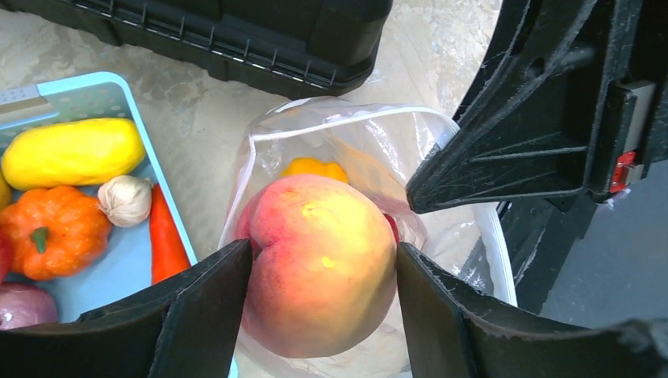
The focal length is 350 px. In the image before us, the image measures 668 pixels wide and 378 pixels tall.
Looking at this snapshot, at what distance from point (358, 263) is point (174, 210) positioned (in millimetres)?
227

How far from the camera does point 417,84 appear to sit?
480 mm

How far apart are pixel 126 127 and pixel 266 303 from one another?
0.924 ft

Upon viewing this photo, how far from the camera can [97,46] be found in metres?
0.387

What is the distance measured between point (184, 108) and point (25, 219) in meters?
0.181

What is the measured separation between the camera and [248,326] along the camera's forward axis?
13.7 centimetres

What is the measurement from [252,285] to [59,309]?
0.316m

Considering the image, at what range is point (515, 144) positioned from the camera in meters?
0.161

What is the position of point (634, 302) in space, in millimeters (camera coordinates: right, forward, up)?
(440, 496, -167)

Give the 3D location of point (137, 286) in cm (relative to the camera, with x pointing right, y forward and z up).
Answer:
(-19.9, 35.2, -9.9)

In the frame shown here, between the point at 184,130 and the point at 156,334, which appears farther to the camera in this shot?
the point at 184,130

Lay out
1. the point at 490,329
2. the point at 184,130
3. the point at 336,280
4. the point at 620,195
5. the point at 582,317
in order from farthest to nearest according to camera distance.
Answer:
the point at 620,195
the point at 582,317
the point at 184,130
the point at 336,280
the point at 490,329

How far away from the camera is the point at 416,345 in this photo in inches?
4.23

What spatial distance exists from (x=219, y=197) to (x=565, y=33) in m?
0.347

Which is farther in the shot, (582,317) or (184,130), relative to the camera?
(582,317)

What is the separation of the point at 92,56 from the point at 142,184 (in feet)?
0.556

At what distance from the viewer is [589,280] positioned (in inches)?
19.07

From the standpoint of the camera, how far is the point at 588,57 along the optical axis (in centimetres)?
13.4

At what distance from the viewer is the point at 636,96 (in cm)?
13.1

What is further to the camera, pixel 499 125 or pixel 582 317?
pixel 582 317

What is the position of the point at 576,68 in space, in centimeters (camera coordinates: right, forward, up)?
(9.9, 13.9, 4.9)

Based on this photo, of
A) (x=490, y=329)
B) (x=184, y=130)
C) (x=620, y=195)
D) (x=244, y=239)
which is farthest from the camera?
(x=620, y=195)

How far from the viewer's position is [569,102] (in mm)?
150
